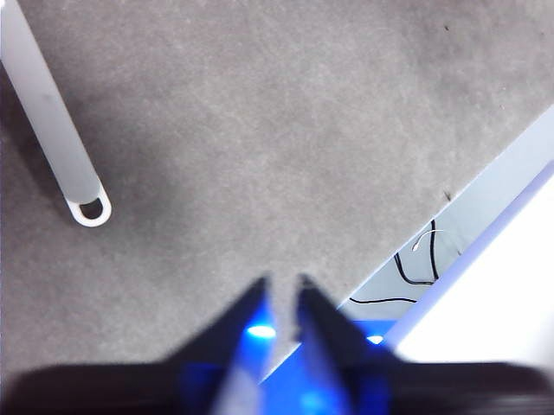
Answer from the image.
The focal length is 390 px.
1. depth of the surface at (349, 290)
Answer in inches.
10.9
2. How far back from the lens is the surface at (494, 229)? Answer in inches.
14.2
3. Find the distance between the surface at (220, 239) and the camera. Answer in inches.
9.6
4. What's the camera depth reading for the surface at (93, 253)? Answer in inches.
8.3
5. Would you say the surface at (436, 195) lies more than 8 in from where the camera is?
Yes
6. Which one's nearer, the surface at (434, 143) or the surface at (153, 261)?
surface at (153, 261)
